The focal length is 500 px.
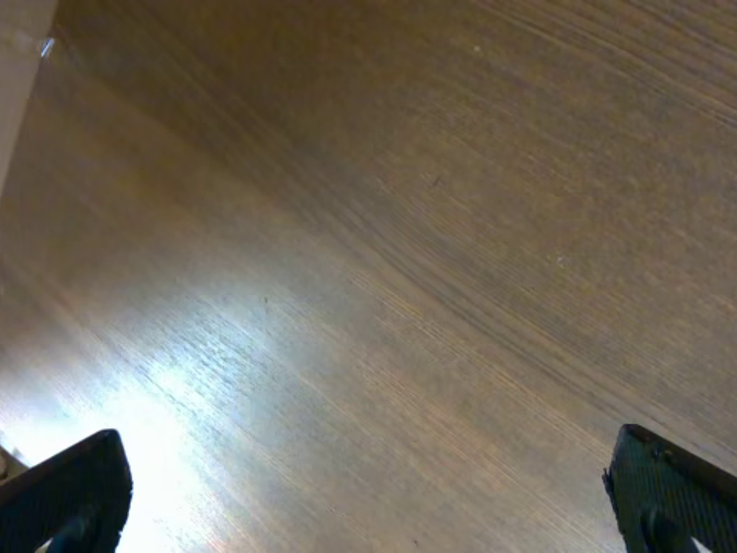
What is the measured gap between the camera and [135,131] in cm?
40.6

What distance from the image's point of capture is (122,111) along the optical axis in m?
0.410

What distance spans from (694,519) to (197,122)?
0.389 m

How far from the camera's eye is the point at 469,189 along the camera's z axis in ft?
1.002

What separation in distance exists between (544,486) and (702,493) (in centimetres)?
26.5

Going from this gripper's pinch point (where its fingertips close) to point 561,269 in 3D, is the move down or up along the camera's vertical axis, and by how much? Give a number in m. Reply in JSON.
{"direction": "up", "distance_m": 0.038}

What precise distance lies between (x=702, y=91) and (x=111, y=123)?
1.380 feet

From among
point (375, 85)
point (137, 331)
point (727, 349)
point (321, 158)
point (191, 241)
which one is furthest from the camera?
point (137, 331)

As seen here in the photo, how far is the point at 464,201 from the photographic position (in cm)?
30.7

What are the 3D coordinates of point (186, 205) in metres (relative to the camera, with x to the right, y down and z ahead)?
(-0.143, -0.056, 0.393)

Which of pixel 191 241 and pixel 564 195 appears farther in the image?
pixel 191 241

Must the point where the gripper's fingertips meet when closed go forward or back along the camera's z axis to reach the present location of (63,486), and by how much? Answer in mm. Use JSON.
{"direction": "back", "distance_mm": 19}

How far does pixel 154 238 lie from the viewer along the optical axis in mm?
410

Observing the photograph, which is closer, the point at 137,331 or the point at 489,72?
the point at 489,72

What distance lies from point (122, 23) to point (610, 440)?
466 mm

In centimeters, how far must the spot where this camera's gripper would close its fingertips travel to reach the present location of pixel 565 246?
22.9

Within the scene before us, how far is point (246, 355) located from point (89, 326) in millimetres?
173

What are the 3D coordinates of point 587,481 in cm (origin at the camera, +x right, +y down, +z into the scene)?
(13.2, 12.4, 29.6)

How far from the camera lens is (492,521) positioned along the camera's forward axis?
12.71 inches

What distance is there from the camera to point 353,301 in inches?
13.58

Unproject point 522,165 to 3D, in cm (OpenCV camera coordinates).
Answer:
(9.1, -6.5, 29.1)

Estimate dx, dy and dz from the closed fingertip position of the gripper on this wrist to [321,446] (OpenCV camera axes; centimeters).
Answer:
(-3.5, 9.2, 27.4)

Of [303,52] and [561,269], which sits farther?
[303,52]

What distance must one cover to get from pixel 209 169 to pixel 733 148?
334 millimetres

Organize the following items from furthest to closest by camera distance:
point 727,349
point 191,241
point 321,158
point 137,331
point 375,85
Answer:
point 137,331 → point 191,241 → point 321,158 → point 375,85 → point 727,349

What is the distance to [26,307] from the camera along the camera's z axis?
486mm

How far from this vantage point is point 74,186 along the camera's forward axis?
0.441m
